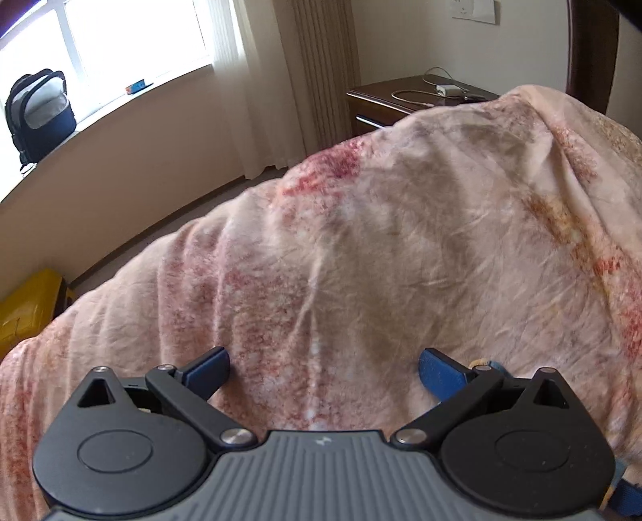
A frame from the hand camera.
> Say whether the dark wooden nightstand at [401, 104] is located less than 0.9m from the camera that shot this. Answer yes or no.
yes
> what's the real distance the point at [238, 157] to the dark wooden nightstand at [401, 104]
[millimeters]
880mm
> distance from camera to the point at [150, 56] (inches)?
42.3in
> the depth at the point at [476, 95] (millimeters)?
610mm
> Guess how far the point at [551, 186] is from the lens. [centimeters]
19.1cm
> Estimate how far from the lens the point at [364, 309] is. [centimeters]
15.0cm
